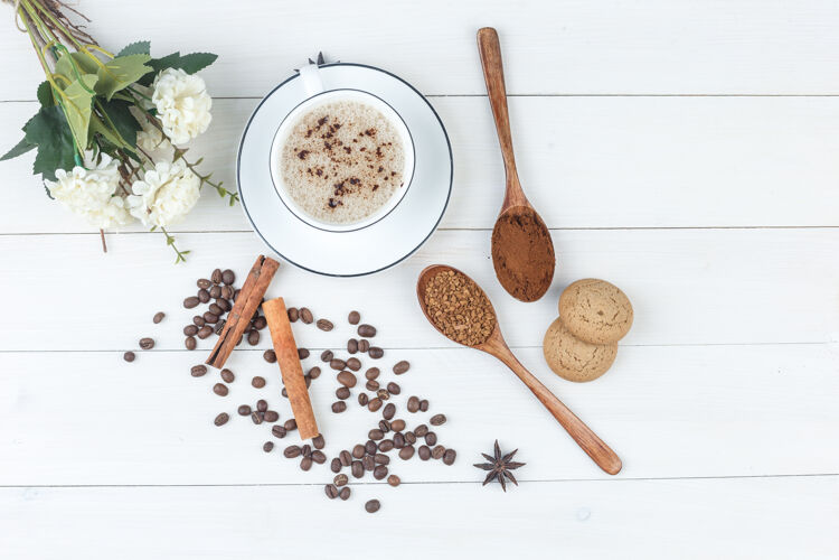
length the wooden spoon located at 516,211 please

Probably 20 centimeters.

The white coffee cup width?

That'd be about 9 centimeters.

how wide the round cookie located at 595,310 is?

About 5 centimeters across.

What's the actual width across the star anise located at 499,467?

I'd say 3 centimeters.

What does the white saucer measure across?

Best guess: 14 centimeters.

